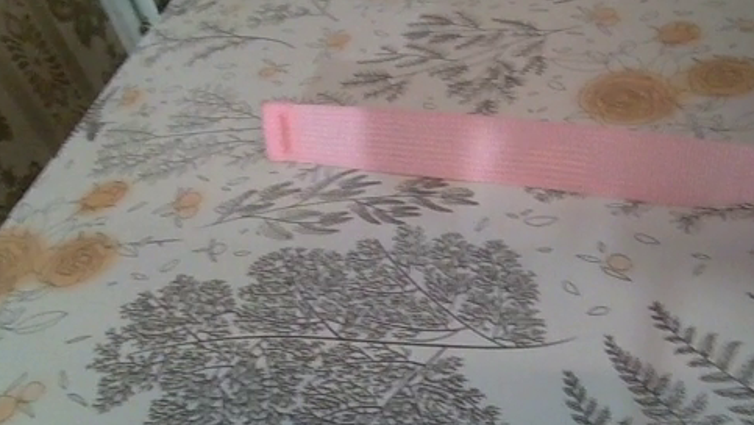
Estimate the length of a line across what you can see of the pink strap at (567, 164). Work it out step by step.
Actual size: about 2.5 cm
Endpoints: (564, 190), (572, 123)
Size in pixels = sqrt((572 - 564)^2 + (190 - 123)^2) = 67 px
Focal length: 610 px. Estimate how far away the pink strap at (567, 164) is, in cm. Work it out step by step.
Depth = focal length * actual size / size in pixels = 610 * 2.5 / 67 = 22.8 cm
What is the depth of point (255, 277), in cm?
22.7
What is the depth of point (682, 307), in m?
0.187
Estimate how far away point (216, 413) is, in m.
0.192
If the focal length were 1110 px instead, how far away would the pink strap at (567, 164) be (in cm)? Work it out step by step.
Depth = focal length * actual size / size in pixels = 1110 * 2.5 / 67 = 41.4 cm
